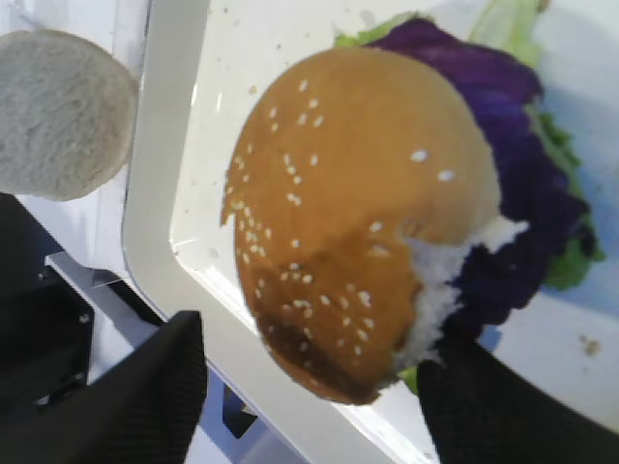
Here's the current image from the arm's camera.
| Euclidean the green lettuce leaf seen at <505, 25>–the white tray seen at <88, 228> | 30.3 centimeters |
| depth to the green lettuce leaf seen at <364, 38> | 14.2 centimeters |
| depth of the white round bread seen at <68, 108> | 23.5 centimeters |
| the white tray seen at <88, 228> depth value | 34.2 centimeters |
